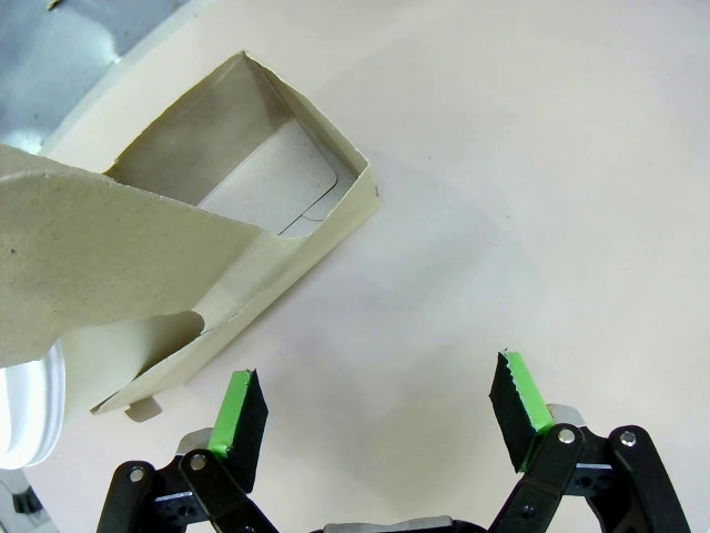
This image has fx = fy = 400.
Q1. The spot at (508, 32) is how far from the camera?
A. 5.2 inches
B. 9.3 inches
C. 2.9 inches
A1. B

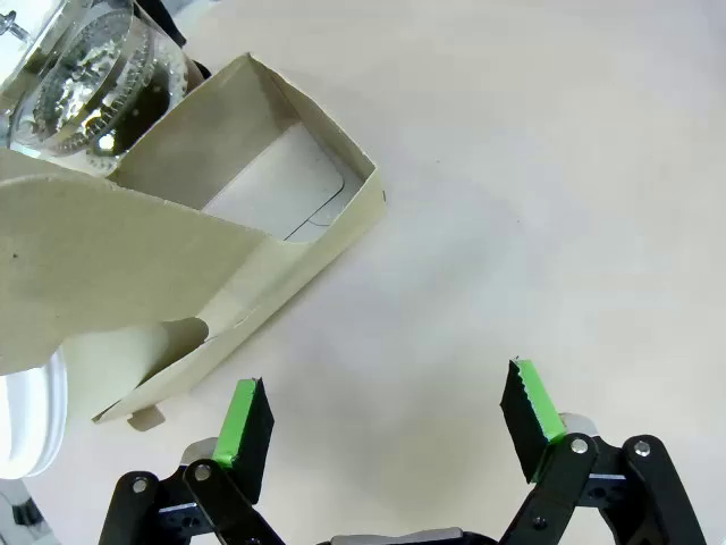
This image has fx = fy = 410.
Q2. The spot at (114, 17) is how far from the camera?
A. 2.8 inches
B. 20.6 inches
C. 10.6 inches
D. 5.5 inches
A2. D

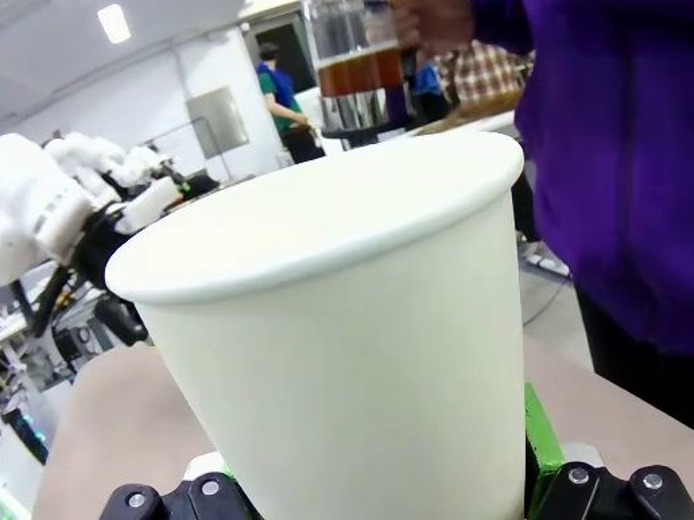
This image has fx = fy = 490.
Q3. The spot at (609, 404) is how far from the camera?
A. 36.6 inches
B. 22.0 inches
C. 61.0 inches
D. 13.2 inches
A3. D

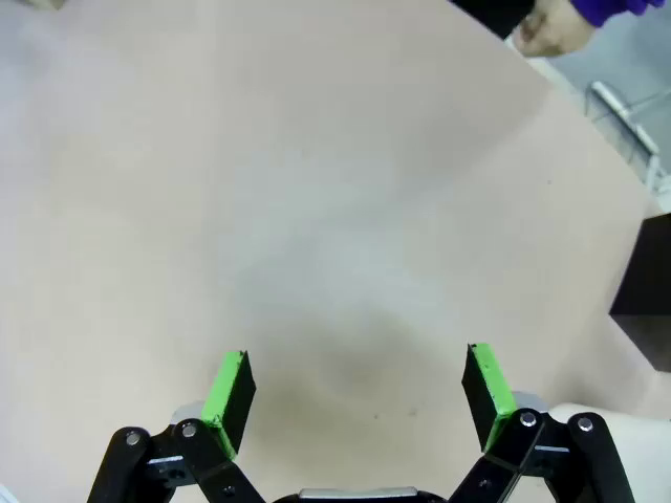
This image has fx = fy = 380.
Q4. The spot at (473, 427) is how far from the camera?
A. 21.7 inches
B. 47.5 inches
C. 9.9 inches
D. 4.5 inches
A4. C

